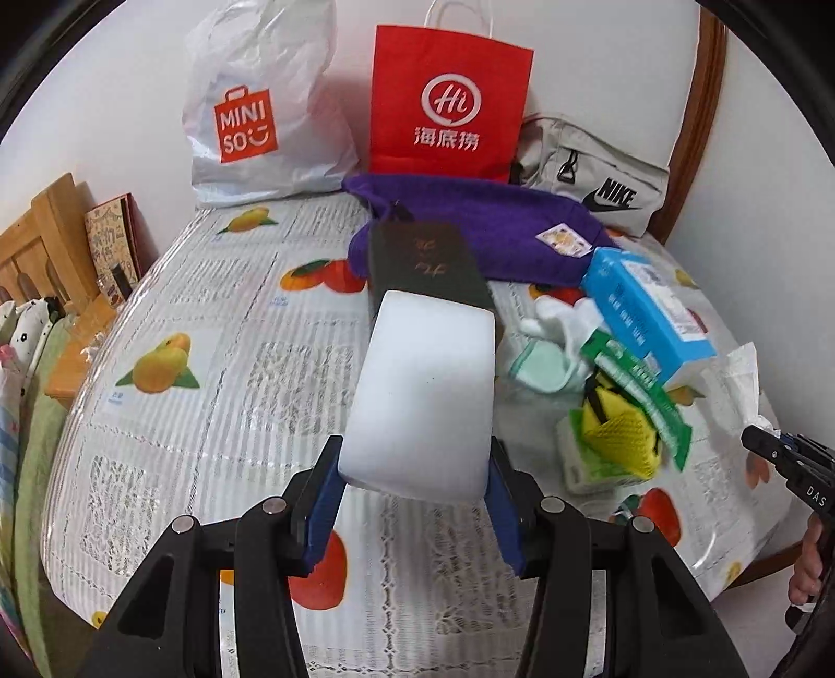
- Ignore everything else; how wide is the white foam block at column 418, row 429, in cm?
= 5.0
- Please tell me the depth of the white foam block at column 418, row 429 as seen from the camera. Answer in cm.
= 10.7
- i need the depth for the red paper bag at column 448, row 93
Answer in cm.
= 33.0
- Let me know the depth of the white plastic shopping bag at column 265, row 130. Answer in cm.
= 28.6
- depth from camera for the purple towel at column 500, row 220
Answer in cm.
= 40.3
